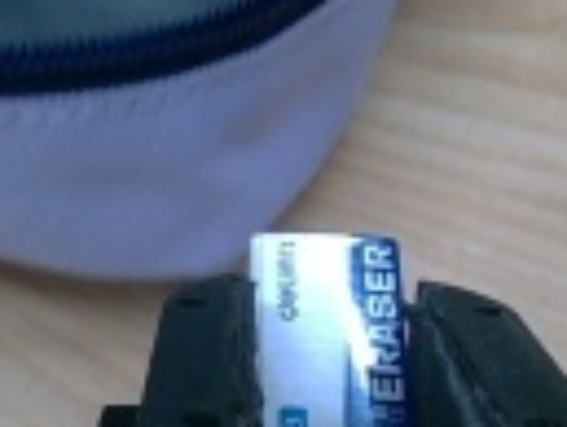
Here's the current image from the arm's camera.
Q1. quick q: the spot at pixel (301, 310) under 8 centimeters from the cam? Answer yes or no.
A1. no

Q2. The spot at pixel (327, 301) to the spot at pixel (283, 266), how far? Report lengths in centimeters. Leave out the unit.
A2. 0.7

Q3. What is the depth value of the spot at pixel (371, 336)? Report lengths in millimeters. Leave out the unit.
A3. 101

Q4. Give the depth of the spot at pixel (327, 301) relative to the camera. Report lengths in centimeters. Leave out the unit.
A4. 10.5

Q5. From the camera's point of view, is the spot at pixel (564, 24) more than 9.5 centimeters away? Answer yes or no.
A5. yes

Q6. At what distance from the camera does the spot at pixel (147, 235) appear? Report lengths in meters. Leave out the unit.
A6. 0.133

